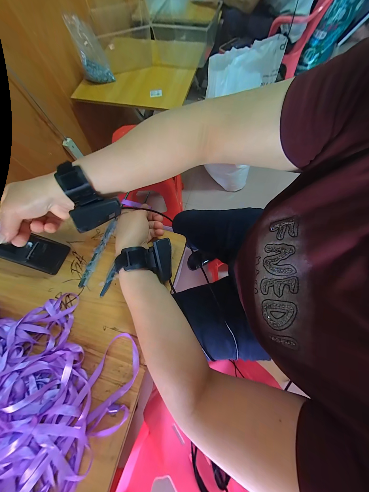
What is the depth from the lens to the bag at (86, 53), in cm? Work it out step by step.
Edges: (74, 14), (103, 83)
True span across the line of sight ≈ 37.2 cm
Span in pixels = sqrt((103 - 74)^2 + (83 - 14)^2) = 75 px
Focal length ≈ 170 px
Depth = focal length * true span / span in pixels = 170 * 37.2 / 75 = 84.3 cm
